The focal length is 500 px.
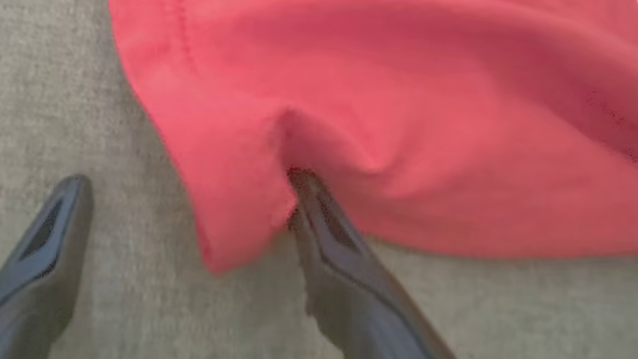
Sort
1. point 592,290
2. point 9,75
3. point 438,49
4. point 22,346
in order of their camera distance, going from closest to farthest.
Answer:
point 22,346 < point 9,75 < point 438,49 < point 592,290

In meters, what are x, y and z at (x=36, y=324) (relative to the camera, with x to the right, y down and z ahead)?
(-0.040, 0.021, 0.065)

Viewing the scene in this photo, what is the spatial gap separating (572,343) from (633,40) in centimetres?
9.1

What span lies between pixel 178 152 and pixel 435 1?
0.223 ft

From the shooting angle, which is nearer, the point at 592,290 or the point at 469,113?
the point at 469,113

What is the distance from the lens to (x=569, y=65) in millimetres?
129

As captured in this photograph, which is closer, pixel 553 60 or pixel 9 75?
pixel 9 75

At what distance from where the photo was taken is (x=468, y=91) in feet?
0.410

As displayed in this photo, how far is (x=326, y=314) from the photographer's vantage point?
8.7 centimetres

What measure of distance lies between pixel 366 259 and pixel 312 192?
1.9cm

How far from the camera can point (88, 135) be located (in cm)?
9.3

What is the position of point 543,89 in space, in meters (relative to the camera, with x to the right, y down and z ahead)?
(0.051, -0.022, 0.132)

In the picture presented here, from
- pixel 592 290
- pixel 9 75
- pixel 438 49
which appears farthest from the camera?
pixel 592 290

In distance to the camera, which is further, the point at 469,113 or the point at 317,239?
the point at 469,113

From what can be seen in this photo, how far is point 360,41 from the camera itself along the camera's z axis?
117 millimetres

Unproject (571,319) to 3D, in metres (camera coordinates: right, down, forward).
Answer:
(0.060, 0.034, 0.142)

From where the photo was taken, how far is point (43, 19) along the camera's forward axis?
93mm

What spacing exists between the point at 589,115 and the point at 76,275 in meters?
0.124

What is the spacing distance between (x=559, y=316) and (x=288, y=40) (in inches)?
3.71

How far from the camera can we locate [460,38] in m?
0.122

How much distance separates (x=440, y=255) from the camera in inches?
5.04

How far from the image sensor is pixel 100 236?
91 mm

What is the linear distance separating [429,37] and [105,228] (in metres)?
0.083
